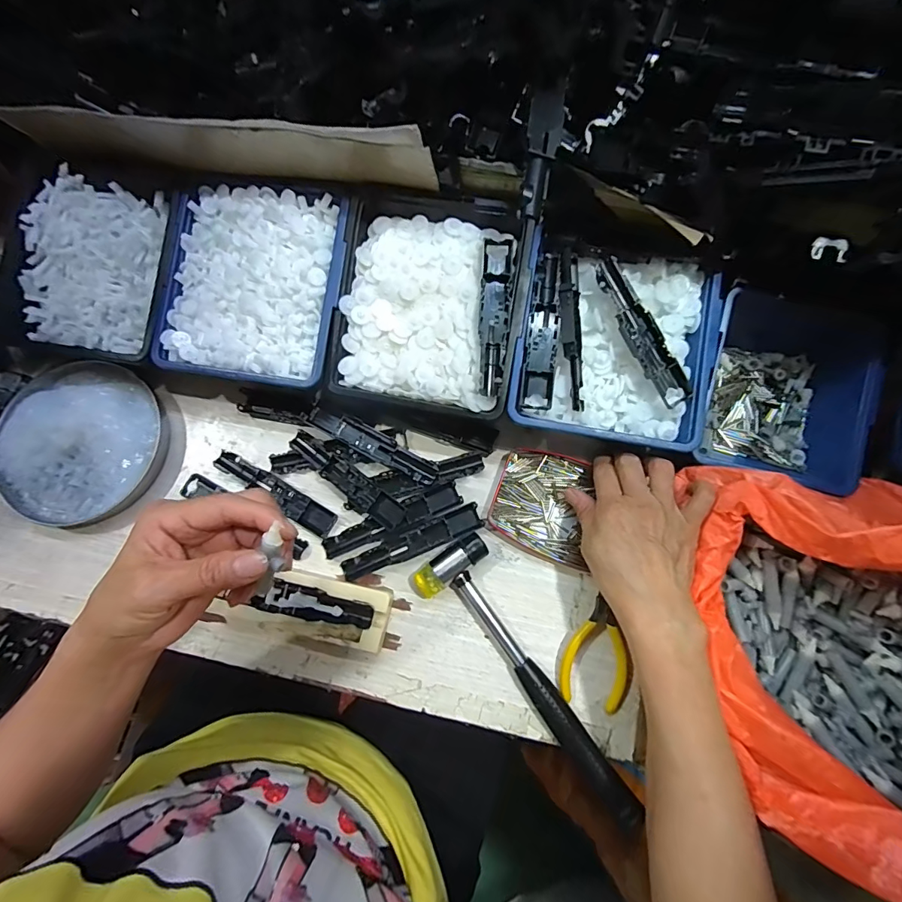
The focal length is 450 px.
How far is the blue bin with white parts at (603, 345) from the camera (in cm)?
35.7
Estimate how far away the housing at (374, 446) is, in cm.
38.0
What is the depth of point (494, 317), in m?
0.330
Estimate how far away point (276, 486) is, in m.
0.381
